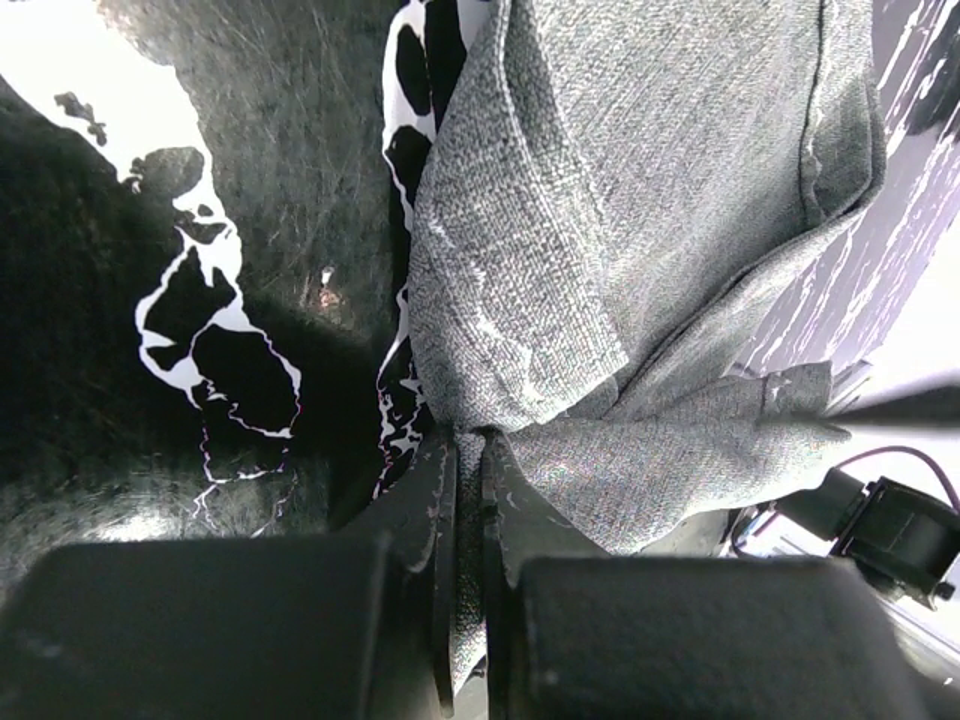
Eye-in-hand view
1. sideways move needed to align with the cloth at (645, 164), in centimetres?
4.6 centimetres right.
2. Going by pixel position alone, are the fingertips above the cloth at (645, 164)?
No.
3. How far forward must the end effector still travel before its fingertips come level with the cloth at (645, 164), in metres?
0.062 metres.
